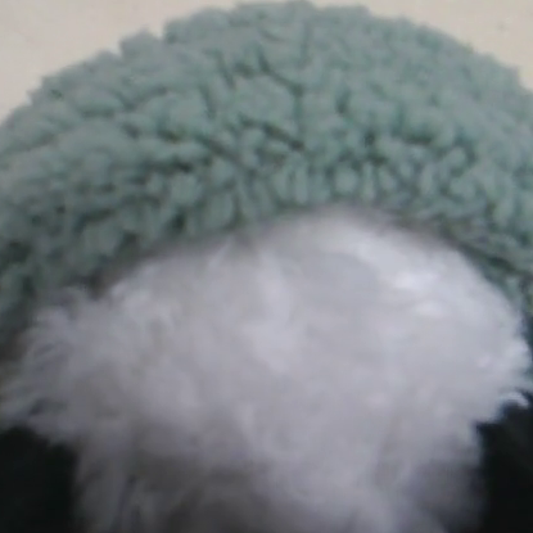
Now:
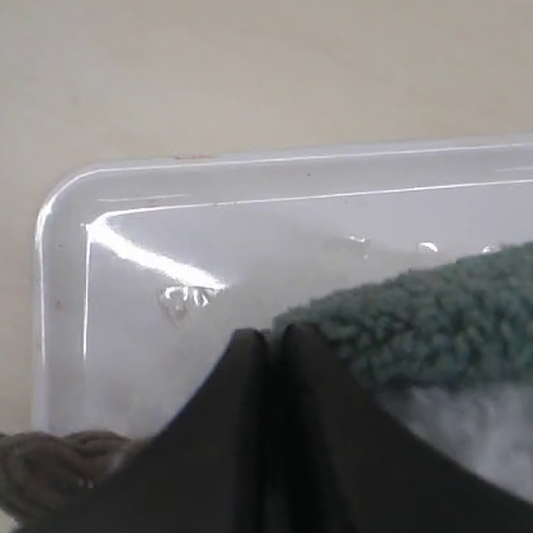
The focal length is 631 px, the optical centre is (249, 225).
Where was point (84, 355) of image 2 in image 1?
hidden
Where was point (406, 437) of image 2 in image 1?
on the gripper
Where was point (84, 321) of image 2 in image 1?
hidden
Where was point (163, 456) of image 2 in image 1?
on the gripper
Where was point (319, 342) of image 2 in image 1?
on the gripper
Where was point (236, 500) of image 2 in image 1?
on the gripper
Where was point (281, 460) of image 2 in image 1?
on the gripper
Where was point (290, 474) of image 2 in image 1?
on the gripper
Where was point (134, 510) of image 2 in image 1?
on the gripper
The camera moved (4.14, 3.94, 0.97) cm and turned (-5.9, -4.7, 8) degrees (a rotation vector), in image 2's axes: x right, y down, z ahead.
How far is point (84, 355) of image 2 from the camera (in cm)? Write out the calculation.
Same point in image 1: hidden, so can't triangulate
Depth by eye ≈ 25.7 cm
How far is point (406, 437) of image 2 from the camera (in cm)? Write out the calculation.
Same point in image 1: it moves with the camera, so can't triangulate
Depth by eye ≈ 7.7 cm
